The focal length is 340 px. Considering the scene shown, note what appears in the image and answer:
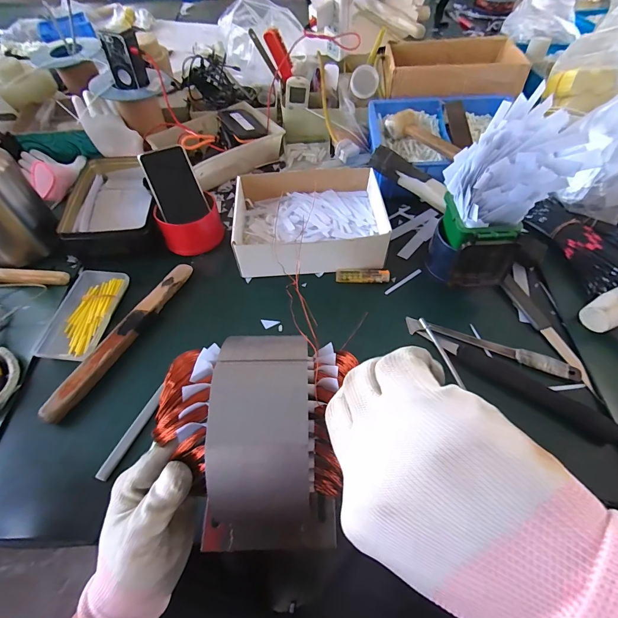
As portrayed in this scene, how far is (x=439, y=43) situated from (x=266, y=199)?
0.538 metres

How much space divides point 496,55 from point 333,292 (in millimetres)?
701

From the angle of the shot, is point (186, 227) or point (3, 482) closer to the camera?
point (3, 482)

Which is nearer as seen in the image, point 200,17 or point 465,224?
point 465,224

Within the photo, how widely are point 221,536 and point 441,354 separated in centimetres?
34.1

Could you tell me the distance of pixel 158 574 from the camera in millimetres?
250

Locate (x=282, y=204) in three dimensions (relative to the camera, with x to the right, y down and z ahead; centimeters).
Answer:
(-4.8, -18.8, 60.3)

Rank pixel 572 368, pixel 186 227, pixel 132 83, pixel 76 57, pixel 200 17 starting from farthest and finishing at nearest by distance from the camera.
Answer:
pixel 200 17
pixel 76 57
pixel 132 83
pixel 186 227
pixel 572 368

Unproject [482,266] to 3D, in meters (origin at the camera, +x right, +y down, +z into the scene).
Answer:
(0.253, -0.062, 0.491)

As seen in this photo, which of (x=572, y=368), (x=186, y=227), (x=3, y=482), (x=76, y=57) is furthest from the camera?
(x=76, y=57)

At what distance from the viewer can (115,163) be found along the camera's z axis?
26.52 inches

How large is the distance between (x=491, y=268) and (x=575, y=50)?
21.33 inches

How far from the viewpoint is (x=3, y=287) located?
533 millimetres

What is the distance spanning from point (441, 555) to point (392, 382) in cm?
6.4

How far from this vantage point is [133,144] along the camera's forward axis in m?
0.706

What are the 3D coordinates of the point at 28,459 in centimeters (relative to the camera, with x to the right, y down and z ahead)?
(-33.7, 18.1, 40.3)

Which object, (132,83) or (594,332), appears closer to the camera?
(594,332)

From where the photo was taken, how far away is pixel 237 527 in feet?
1.115

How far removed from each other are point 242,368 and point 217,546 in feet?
0.675

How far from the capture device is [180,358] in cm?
28.6

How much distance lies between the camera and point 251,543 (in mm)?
334

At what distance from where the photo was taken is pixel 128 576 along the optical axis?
0.238 m

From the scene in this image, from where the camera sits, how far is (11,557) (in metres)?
1.010
